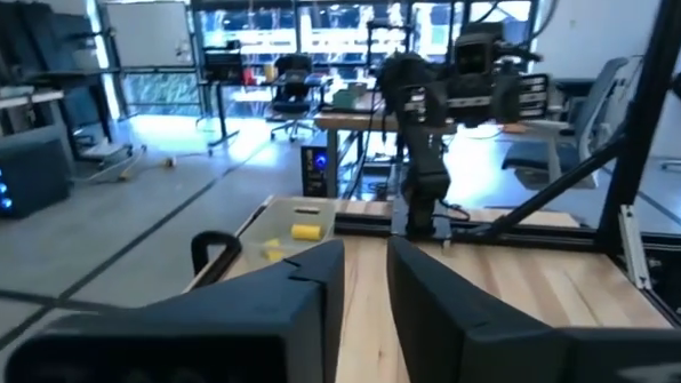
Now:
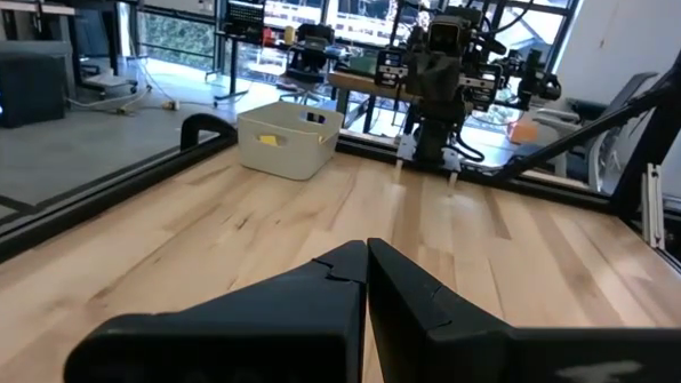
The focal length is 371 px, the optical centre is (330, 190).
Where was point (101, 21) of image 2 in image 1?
[88, 93]
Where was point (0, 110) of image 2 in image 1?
[9, 204]
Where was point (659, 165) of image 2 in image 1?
[632, 205]
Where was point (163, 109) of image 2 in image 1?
[162, 167]
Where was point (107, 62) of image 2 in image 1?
[100, 128]
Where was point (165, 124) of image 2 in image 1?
[165, 183]
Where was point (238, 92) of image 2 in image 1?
[229, 133]
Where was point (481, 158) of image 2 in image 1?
[468, 217]
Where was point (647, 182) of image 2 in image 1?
[624, 223]
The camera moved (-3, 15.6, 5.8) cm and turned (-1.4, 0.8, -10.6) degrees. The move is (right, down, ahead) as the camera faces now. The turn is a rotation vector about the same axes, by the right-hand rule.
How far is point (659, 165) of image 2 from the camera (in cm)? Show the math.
Same point in image 1: (632, 205)
Lens distortion: small
Corrected for the turn = (632, 205) rotated by (1.4, -0.8, 10.6) degrees = (616, 250)
Shift in y = 250 - 165 = 85 px
Pixels from centre = 250 - 190 = 60 px
Depth = (focal length × move down - pixels from centre × move ahead) / shift = (371 × 15.6 - 60 × 5.8) / 85 = (5787.6 - 348) / 85 = 5439.6 / 85 = 64.0 cm
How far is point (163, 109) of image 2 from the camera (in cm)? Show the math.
Same point in image 1: (162, 167)
Lens distortion: small
Corrected for the turn = (162, 167) rotated by (1.4, -0.8, 10.6) degrees = (163, 126)
Shift in y = 126 - 109 = 17 px
Pixels from centre = 126 - 190 = -64 px
Depth = (focal length × move down - pixels from centre × move ahead) / shift = (371 × 15.6 - (-64) × 5.8) / 17 = (5787.6 - (-371.2)) / 17 = 6158.8 / 17 = 362.3 cm
